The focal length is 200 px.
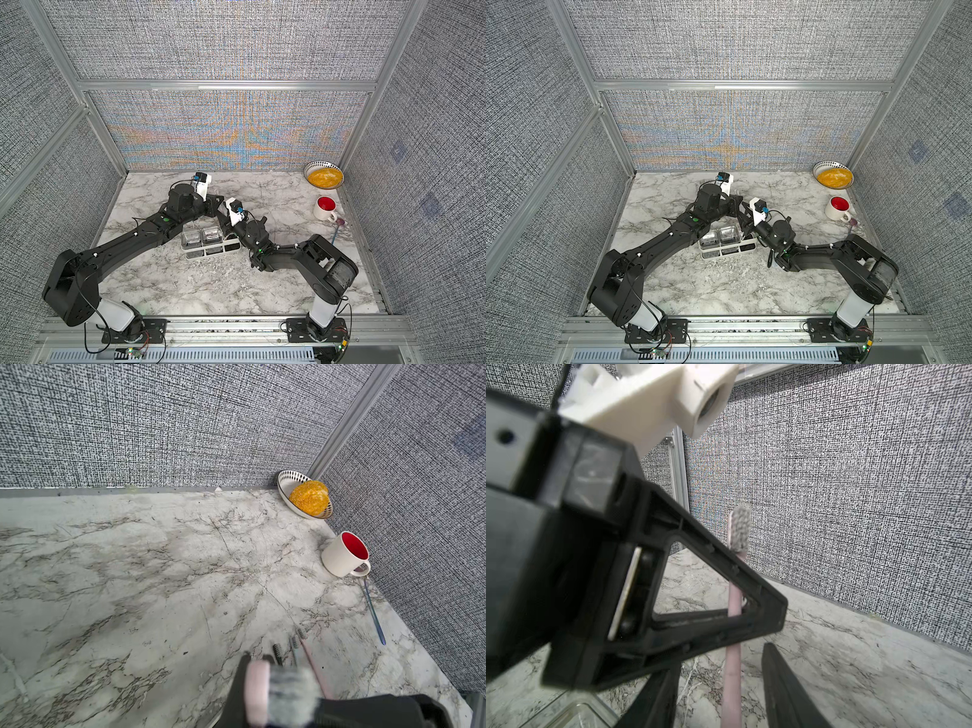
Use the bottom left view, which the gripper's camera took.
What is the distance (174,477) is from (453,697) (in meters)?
0.788

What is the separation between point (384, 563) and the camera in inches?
23.35

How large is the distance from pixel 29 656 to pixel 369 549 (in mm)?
747

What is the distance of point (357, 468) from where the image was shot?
2.029 ft

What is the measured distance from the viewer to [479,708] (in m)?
0.435

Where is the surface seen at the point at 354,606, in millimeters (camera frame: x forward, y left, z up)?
(470, -268, -135)

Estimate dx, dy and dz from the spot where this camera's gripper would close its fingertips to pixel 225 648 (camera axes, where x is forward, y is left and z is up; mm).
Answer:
(215, 30, -94)

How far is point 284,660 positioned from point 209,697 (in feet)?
0.430

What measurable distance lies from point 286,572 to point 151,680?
0.305 meters

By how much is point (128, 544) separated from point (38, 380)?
0.227m

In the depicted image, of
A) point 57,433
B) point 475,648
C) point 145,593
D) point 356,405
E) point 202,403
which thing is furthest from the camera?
point 356,405

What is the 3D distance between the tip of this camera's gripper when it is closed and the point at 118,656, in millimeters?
239

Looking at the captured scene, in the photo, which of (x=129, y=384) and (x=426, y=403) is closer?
(x=129, y=384)

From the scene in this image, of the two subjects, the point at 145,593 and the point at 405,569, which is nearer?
the point at 145,593

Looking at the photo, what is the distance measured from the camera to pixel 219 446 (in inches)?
19.24

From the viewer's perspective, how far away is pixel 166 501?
43.4 cm

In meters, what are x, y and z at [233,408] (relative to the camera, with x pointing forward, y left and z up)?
(0.441, 0.018, 0.275)

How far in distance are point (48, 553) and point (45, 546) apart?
12 millimetres

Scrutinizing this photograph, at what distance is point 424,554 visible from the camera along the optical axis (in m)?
0.516

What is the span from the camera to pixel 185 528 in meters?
0.411

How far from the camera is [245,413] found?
46.2 centimetres

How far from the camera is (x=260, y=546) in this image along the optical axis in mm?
464

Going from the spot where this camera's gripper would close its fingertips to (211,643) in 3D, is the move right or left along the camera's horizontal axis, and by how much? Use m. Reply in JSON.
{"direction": "left", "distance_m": 0.050}

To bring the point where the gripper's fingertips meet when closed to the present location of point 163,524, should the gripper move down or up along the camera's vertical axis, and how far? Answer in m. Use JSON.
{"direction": "up", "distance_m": 0.090}

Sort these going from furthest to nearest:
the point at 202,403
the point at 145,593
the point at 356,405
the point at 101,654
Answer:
the point at 356,405
the point at 202,403
the point at 145,593
the point at 101,654

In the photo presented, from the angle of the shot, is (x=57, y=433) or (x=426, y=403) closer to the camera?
(x=57, y=433)

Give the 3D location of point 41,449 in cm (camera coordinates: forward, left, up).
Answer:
(33.7, 31.4, 14.1)
